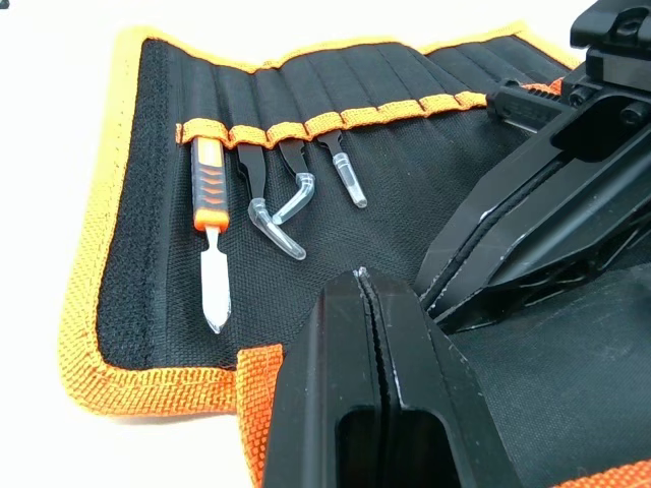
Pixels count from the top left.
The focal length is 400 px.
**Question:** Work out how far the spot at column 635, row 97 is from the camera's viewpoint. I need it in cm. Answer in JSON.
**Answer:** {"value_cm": 10.4}

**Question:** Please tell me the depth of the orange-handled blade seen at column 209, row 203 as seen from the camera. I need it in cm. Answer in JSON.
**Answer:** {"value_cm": 11.8}

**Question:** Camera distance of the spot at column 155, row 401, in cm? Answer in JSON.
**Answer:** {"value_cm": 8.4}

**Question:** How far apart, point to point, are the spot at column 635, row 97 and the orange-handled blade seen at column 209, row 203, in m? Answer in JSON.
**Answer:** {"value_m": 0.120}

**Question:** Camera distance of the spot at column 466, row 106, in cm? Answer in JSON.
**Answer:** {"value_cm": 16.0}

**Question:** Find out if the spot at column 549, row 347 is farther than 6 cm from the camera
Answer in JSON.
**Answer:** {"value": true}

